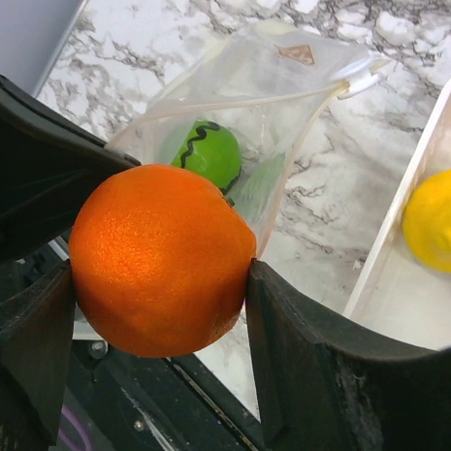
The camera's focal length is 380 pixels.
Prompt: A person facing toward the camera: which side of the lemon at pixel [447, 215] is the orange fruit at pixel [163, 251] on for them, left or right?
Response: right

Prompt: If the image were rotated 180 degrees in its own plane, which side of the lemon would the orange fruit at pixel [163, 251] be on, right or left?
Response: right

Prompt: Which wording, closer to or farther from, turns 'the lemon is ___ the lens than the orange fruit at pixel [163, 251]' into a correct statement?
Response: farther from

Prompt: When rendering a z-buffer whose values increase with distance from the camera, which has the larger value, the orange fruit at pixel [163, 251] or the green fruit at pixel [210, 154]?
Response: the green fruit

